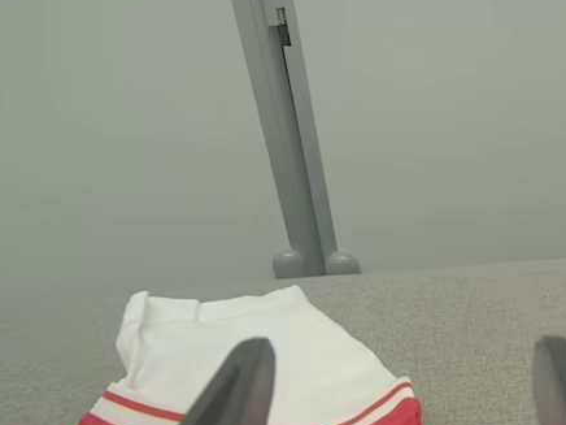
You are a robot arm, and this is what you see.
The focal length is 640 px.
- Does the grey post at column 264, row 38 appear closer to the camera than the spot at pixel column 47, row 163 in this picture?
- yes
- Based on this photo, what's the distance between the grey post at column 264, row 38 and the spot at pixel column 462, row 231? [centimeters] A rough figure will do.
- 29 cm
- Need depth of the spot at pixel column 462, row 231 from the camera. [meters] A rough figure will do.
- 0.70 m
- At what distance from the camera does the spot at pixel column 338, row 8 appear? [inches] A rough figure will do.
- 25 in
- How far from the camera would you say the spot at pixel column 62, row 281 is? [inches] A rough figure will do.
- 34 in
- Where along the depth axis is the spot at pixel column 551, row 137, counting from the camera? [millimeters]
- 638 mm
